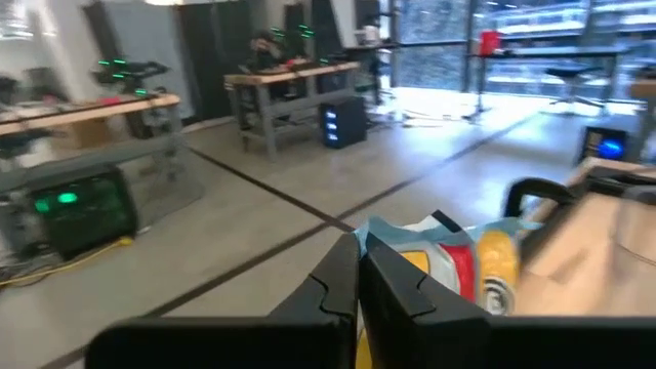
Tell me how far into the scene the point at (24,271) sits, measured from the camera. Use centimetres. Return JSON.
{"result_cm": 207.3}
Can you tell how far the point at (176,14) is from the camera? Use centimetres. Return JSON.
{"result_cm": 456.2}
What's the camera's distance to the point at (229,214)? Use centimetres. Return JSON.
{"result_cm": 259.3}
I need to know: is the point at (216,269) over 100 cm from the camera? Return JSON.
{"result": true}
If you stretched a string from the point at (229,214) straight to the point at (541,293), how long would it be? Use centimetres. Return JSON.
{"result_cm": 244.3}
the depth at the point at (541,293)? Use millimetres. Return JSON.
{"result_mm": 381}
